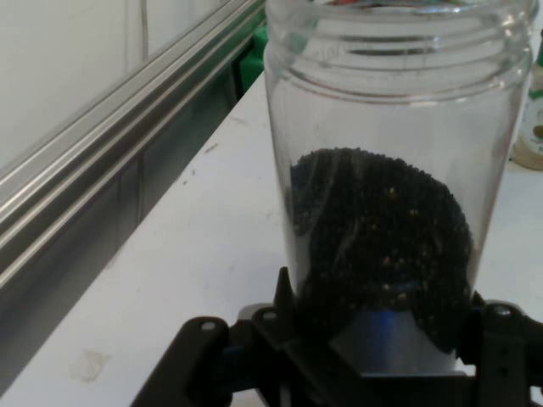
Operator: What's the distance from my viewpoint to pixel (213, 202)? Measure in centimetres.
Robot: 41.5 cm
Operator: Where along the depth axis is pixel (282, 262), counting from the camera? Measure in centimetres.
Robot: 35.0 cm
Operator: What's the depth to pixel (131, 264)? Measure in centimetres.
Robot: 36.4 cm
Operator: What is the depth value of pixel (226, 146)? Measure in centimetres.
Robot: 48.2 cm
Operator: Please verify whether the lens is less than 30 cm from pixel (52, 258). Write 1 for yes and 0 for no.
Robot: 0
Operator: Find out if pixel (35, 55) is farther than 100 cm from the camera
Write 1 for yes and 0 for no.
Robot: 0
